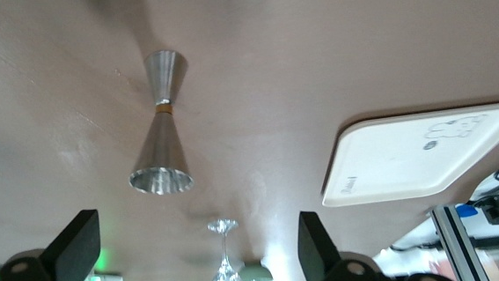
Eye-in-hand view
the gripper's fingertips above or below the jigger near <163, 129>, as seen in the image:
below
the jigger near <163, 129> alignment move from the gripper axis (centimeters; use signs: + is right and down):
[-3, -3]
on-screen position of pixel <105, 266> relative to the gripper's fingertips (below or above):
below
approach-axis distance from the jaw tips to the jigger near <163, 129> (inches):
4
